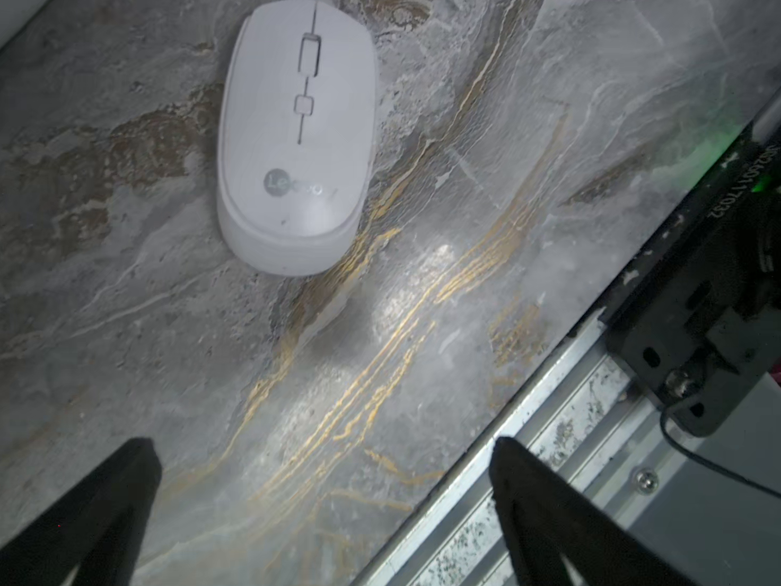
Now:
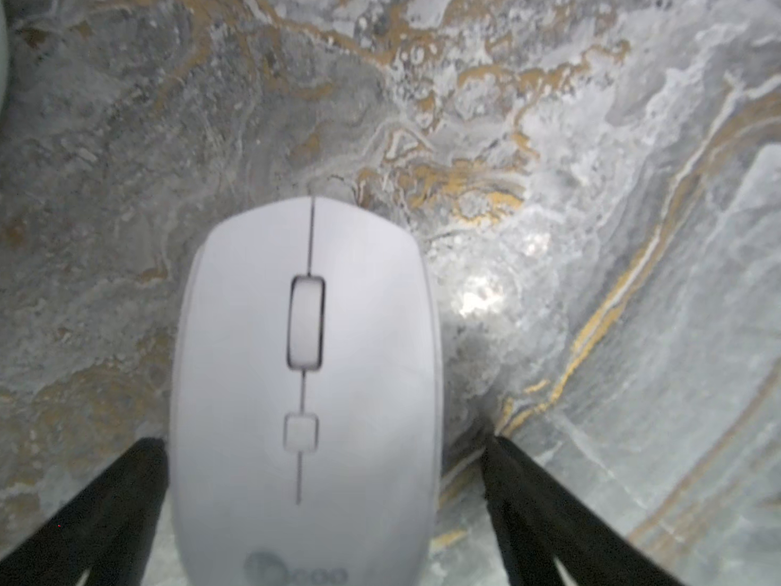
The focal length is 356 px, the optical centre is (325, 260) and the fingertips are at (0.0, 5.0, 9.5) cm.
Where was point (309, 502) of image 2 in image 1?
[306, 143]
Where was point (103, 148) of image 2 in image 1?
out of view
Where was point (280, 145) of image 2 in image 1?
out of view
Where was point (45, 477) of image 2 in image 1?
[113, 194]
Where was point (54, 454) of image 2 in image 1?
[122, 177]
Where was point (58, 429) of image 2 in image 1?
[126, 157]
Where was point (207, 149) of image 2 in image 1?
out of view
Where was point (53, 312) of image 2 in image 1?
[131, 70]
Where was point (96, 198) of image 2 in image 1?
out of view
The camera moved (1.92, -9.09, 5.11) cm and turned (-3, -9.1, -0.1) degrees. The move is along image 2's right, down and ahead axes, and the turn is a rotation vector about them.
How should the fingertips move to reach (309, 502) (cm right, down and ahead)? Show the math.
Same point in image 1: (306, 143)
Lens distortion: small, but non-square pixels can throw off triangulation
Estimated depth ≈ 6.9 cm
Right of the camera ≈ -0.3 cm
Down from the camera ≈ 4.4 cm
Offset = (right, down, depth) - fingertips = (-0.3, 4.4, 6.9) - (0.0, 5.0, 9.5) = (-0.3, -0.6, -2.6) cm
Between the fingers? maybe
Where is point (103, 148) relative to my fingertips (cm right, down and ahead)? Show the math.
Same point in image 1: out of view, so can't triangulate
Estimated depth ≈ 8.8 cm
Right of the camera ≈ -5.5 cm
Down from the camera ≈ -2.6 cm
Offset = (right, down, depth) - fingertips = (-5.5, -2.6, 8.8) - (0.0, 5.0, 9.5) = (-5.5, -7.6, -0.7) cm
Between the fingers? no
